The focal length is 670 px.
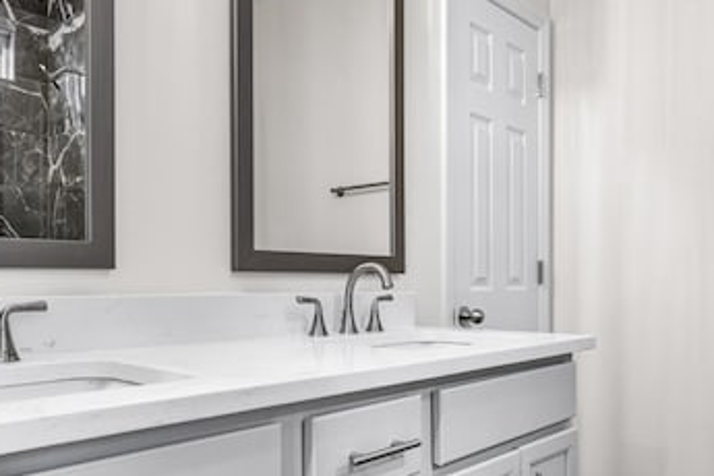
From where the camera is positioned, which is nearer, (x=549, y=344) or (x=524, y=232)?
(x=549, y=344)

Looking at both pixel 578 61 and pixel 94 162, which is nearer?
pixel 94 162

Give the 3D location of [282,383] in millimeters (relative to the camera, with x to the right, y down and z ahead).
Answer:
(-96, 186, 846)

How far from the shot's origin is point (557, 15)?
2.77 meters

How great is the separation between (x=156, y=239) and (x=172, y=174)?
142 mm

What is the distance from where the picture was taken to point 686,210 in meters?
2.39

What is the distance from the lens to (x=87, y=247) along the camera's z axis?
48.9 inches

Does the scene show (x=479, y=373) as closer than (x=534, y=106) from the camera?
Yes

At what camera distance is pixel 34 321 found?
112 cm

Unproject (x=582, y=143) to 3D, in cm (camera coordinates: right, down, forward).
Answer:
(88, -37, 267)

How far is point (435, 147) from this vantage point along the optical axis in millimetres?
2148

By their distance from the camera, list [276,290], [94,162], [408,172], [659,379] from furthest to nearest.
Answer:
[659,379] > [408,172] > [276,290] > [94,162]

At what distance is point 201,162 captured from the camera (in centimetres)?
147

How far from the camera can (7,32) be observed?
1.18 metres

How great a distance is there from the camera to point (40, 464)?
637 mm

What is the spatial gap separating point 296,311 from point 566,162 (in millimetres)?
1554

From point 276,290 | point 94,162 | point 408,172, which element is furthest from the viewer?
point 408,172

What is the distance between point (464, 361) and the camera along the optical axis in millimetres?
1179

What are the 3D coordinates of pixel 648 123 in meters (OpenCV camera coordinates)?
(1.06, -0.42, 2.50)

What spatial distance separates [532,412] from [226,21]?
1096mm

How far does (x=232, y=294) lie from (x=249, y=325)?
79mm

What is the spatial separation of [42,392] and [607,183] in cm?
217

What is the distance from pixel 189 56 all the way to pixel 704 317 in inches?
75.1
